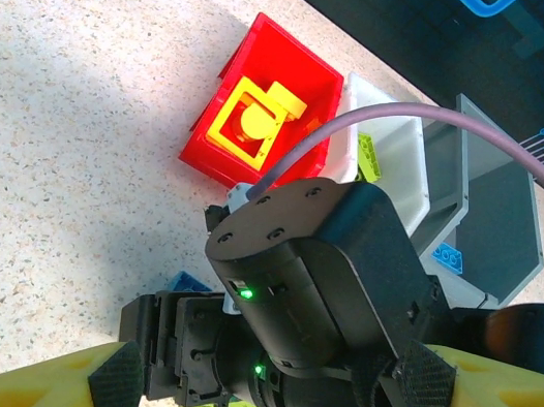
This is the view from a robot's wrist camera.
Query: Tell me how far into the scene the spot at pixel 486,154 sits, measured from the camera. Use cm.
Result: 58.6 cm
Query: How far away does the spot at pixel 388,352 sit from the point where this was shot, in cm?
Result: 13.2 cm
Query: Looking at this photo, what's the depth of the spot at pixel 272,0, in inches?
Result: 23.0 in
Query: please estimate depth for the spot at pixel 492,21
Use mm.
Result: 606 mm
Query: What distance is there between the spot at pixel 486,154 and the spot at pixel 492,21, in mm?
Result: 202 mm
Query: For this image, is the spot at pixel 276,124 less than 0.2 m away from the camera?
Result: no
